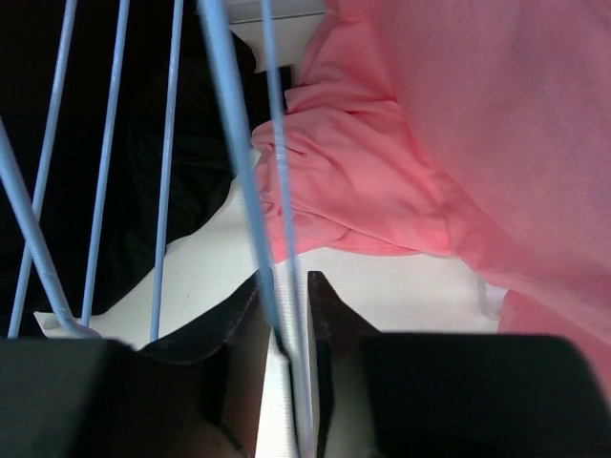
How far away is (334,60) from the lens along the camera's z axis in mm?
377

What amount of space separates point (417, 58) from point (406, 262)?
0.677 feet

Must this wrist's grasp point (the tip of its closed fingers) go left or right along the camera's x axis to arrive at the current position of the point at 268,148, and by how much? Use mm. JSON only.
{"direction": "left", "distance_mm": 27}

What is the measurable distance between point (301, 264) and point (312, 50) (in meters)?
0.23

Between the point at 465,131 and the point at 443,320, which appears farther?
the point at 443,320

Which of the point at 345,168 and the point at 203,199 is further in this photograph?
the point at 203,199

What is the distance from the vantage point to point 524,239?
0.779 ft

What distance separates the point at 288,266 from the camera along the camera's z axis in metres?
0.41

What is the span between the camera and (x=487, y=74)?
17.8 cm

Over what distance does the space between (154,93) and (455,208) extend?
32.8 centimetres

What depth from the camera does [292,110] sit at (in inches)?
14.98

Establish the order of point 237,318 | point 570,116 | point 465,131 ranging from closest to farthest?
point 237,318 → point 570,116 → point 465,131

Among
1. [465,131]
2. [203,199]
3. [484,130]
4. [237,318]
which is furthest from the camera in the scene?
[203,199]

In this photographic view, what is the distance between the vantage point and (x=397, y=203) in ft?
1.26

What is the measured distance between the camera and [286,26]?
1.373 ft

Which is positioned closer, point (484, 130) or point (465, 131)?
point (484, 130)

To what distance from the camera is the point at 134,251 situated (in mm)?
413

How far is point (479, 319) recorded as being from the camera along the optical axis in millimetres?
385

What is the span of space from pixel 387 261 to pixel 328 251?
63 millimetres

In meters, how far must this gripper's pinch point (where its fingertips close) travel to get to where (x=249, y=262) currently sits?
0.27

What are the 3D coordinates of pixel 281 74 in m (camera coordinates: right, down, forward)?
(-0.022, -0.174, 0.404)

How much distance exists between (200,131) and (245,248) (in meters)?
0.14

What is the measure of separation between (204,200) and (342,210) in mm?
151

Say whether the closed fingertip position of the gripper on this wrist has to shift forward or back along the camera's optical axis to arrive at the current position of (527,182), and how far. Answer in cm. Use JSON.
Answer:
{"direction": "forward", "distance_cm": 4.3}

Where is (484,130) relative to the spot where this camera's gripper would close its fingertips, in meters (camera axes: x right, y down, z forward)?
(0.109, -0.076, 0.061)

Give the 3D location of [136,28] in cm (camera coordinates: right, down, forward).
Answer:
(-15.1, -19.0, 33.9)

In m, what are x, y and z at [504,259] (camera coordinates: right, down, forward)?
(0.150, 0.018, 0.274)
